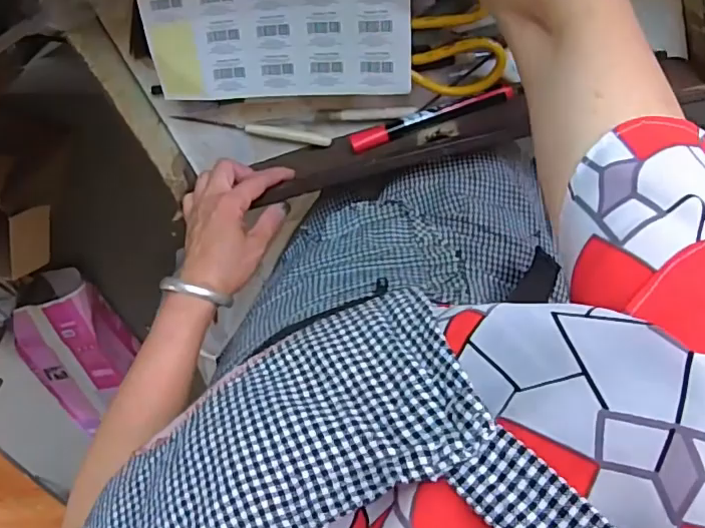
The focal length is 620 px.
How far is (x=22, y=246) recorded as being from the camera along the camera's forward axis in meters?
1.12

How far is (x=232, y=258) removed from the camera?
485 mm

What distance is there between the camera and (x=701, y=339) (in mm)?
167

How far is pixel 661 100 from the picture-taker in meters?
0.23

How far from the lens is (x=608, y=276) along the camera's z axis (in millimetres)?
204

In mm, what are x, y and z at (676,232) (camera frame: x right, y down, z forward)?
(112, -13, 193)

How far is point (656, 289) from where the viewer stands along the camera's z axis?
0.19 m

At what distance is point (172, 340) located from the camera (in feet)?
1.48

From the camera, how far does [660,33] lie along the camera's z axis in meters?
0.47

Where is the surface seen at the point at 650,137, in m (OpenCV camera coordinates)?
(0.114, -0.050, 0.215)

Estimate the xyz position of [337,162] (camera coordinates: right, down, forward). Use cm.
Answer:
(-1.2, -8.7, 53.1)

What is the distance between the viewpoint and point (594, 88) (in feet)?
0.77
